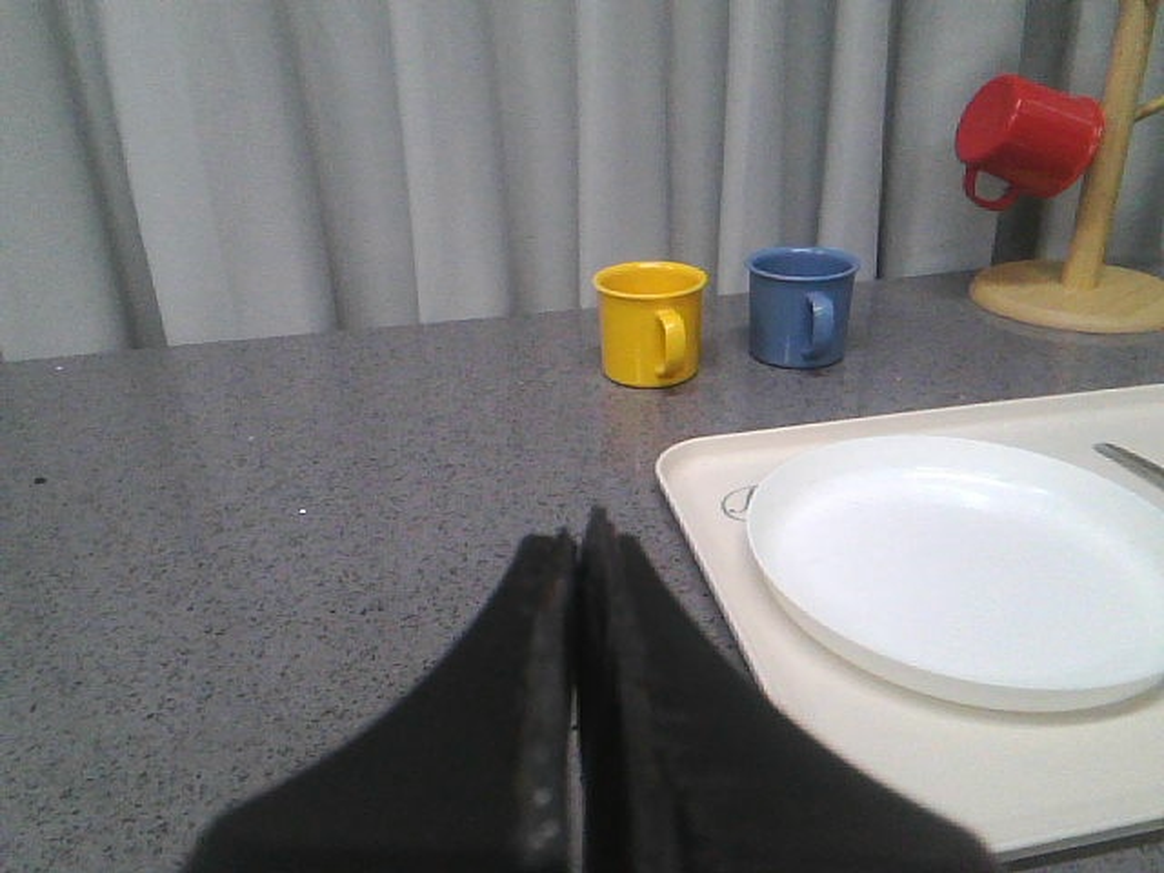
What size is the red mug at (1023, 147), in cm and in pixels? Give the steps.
True size: about 8.7 cm
Opposite edges: (1006, 206), (1043, 86)
Size in pixels = sqrt((1043 - 1006)^2 + (206 - 86)^2) = 126 px
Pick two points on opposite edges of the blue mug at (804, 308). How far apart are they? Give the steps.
True size: about 6.5 cm
Opposite edges: (750, 308), (848, 308)
Size in pixels = 848 - 750 = 98 px
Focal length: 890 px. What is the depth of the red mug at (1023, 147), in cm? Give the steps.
Distance = focal length * true size / size in pixels = 890 * 8.7 / 126 = 61.5 cm
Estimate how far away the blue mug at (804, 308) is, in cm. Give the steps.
Distance = focal length * true size / size in pixels = 890 * 6.5 / 98 = 59.0 cm
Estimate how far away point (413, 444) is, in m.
0.533
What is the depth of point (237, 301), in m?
0.702
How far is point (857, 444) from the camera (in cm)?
46.8
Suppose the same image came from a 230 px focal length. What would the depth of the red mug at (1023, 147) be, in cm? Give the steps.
Distance = focal length * true size / size in pixels = 230 * 8.7 / 126 = 15.9 cm
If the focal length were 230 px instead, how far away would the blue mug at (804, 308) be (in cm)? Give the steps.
Distance = focal length * true size / size in pixels = 230 * 6.5 / 98 = 15.3 cm
